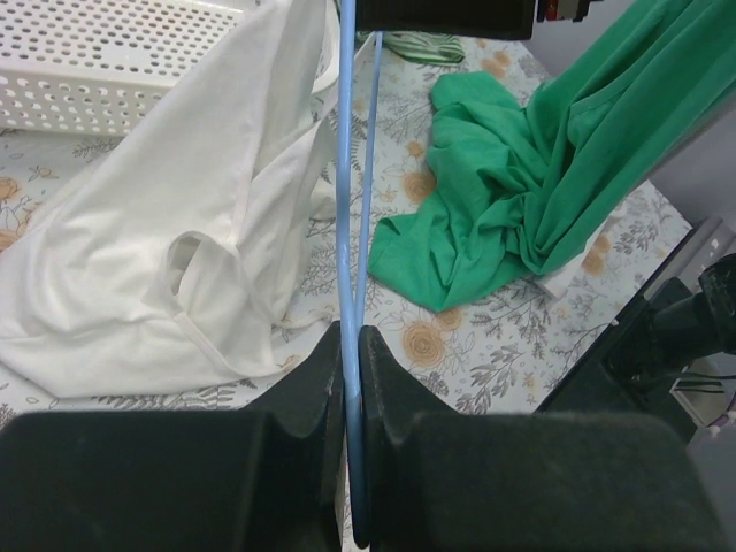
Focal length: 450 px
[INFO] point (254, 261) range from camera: 34.9 cm
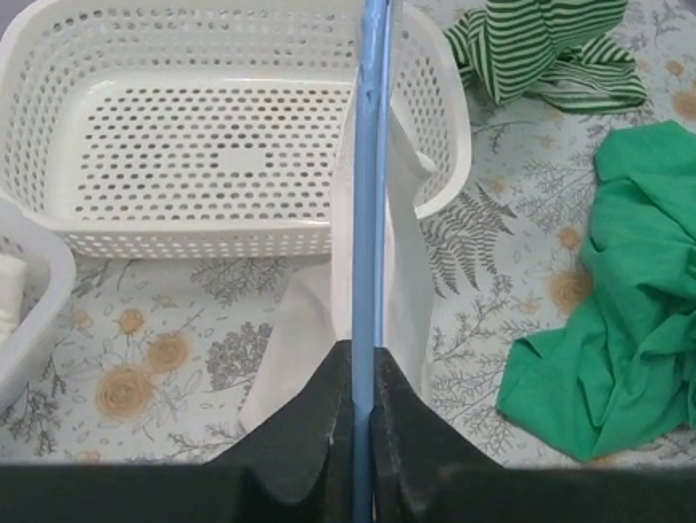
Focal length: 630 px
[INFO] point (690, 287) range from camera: 47.5 cm
